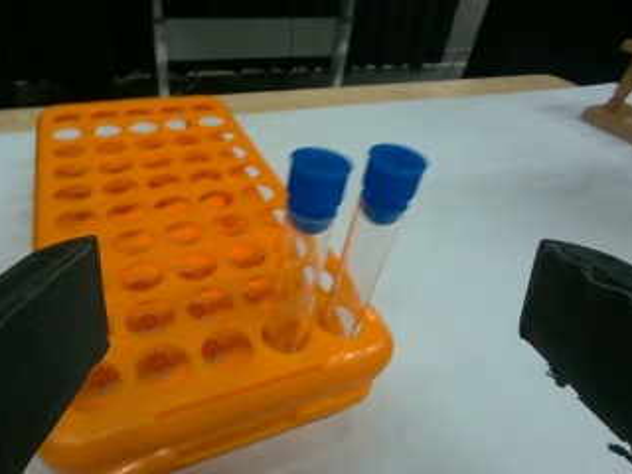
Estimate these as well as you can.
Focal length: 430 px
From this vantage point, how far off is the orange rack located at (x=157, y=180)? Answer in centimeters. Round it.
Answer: 23cm
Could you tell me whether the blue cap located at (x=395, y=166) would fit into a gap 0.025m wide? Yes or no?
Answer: yes
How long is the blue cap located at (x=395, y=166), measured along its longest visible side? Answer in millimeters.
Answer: 22mm
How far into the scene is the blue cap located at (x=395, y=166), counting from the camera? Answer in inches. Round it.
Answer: 5in
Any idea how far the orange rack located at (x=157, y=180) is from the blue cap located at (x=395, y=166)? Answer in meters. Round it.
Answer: 0.15m
